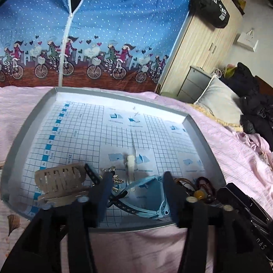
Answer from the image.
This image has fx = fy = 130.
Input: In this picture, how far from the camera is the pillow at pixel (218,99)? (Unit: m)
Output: It's roughly 0.663 metres from the lens.
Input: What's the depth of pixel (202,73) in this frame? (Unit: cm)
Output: That's 91.0 centimetres.
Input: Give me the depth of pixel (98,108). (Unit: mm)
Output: I'd say 268 millimetres.
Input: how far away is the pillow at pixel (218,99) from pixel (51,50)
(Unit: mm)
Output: It's about 1058 millimetres.
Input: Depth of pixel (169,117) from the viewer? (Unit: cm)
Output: About 33.1 centimetres.
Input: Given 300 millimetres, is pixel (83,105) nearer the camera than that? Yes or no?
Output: yes
